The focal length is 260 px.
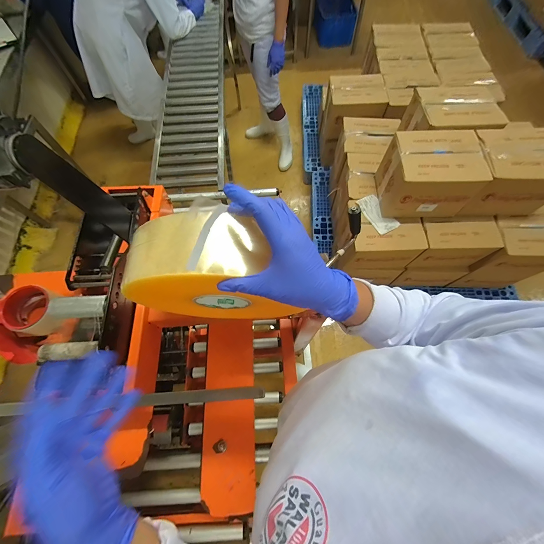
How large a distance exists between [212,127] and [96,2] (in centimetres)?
80.8

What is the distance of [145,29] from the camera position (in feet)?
4.659

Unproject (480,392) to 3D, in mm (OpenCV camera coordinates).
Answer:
(144, 83, 177)

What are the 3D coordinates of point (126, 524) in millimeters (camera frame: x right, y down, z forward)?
(-126, 218, 221)

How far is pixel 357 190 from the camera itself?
1244 millimetres

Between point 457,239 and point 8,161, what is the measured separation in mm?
1416

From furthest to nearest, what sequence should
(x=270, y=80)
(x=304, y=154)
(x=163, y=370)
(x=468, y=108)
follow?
1. (x=304, y=154)
2. (x=270, y=80)
3. (x=468, y=108)
4. (x=163, y=370)

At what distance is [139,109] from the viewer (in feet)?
5.182

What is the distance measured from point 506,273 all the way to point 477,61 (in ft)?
4.119

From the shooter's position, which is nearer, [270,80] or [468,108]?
[468,108]

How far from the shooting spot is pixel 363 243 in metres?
1.137

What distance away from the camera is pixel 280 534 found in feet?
0.648

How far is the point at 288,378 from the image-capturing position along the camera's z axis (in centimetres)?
76.0

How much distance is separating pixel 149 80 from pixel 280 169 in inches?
41.36

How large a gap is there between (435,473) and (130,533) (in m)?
0.253

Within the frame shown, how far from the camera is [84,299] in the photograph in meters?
0.416

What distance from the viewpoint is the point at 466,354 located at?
0.210 meters

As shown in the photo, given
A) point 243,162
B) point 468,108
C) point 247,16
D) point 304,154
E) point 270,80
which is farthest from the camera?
point 243,162

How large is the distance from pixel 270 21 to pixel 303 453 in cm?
188.2

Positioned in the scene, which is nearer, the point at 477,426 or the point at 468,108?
the point at 477,426

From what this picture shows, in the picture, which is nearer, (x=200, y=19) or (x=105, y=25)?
(x=105, y=25)

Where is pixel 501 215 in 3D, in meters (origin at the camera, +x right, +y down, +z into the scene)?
(1.002, -0.249, 1.118)

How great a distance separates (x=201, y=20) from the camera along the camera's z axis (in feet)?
4.823
